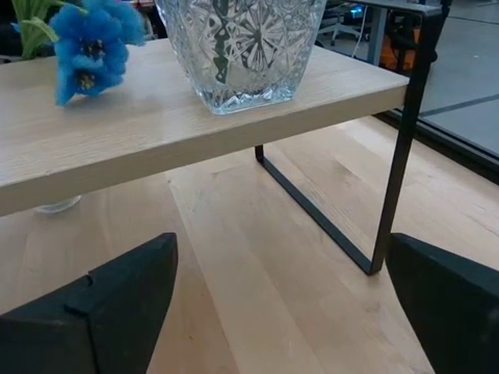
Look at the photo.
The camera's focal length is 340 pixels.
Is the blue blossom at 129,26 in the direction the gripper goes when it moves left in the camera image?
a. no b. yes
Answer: b
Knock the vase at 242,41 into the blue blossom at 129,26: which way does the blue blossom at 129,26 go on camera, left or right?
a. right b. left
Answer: b
